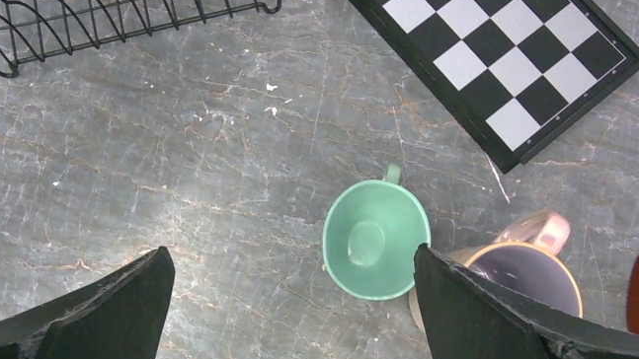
Operator: Would the teal cup go between two walls 2.2 in apart? (yes/no)
Robot: no
Operator: How do the teal cup and the mug at [516, 261] compare, which is closer to the camera?
Robot: the mug
